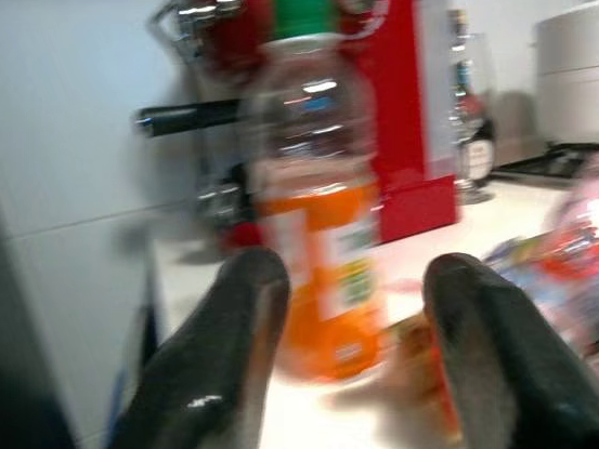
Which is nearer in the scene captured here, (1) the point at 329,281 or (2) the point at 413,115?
(1) the point at 329,281

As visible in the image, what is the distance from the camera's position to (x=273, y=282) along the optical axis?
87 mm

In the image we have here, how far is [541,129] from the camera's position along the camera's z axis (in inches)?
24.04

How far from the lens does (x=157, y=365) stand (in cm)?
6.2

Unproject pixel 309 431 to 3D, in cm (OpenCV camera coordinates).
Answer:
(0.4, 8.7, 18.5)

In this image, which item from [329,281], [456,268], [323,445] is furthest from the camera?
[329,281]

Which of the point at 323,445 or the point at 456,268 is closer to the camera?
the point at 456,268

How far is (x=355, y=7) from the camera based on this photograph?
0.361 metres

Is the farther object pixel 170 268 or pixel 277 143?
pixel 170 268

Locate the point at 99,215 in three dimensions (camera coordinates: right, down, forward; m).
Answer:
(-0.240, -0.010, 0.539)

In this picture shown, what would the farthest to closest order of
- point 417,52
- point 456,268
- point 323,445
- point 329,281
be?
point 417,52
point 329,281
point 323,445
point 456,268

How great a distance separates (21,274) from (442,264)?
0.537 meters

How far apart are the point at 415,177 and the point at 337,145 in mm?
253

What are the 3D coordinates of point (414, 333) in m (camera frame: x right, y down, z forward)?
(0.046, 0.044, 0.176)

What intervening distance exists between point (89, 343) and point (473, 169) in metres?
0.535

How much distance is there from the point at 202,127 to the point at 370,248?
28.0 cm

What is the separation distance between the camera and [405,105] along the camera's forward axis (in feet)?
1.351

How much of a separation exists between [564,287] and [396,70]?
0.287 metres

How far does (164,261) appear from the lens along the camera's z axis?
0.459 metres

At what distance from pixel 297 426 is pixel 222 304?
0.137 metres

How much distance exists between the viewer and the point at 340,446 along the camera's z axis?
173 millimetres

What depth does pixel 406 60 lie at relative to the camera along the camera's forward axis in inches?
15.85

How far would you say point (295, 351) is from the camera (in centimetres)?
22.4
